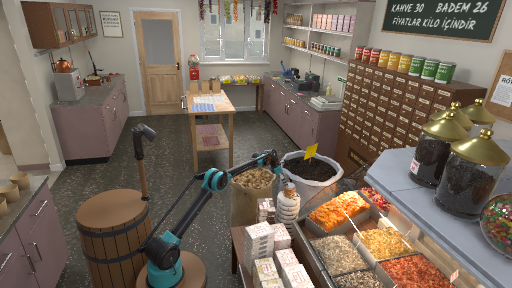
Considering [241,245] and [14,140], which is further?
[14,140]

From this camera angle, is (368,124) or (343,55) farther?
(343,55)

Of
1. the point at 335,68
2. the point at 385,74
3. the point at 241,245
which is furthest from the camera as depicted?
the point at 335,68

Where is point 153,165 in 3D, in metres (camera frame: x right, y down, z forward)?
(-1.465, 0.307, 4.064)

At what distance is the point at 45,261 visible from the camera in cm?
202.0

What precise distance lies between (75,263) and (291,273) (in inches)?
79.04

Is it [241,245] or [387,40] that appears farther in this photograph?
[387,40]

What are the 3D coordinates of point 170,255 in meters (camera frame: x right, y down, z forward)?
(-0.408, 0.532, 1.357)

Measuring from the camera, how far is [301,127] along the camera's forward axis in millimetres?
4407

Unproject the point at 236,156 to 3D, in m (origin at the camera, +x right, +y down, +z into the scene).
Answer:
(-0.303, 0.194, 4.412)

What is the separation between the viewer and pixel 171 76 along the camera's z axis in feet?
18.961

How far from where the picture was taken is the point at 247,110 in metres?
6.485

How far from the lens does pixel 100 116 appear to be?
3.796 metres

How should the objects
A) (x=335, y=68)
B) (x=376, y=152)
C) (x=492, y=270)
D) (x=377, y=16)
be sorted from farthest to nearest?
(x=335, y=68) > (x=377, y=16) > (x=376, y=152) > (x=492, y=270)

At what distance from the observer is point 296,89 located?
4.793 meters

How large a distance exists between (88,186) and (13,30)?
1904 millimetres

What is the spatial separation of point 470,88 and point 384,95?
2.683ft

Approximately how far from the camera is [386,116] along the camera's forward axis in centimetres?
297.3

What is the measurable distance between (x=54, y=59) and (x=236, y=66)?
3.210 m

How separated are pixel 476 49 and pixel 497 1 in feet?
1.166

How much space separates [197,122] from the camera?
5.698 meters

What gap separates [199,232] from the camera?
2867 mm

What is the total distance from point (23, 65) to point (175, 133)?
7.716 feet
